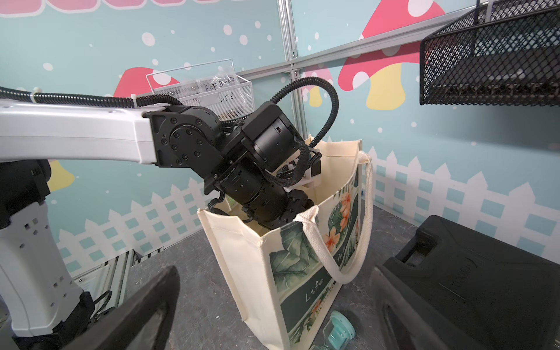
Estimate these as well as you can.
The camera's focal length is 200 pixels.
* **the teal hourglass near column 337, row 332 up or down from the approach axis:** down
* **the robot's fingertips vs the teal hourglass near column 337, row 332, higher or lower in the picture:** higher
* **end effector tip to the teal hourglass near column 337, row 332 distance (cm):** 32.5
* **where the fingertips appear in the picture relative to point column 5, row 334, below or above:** above
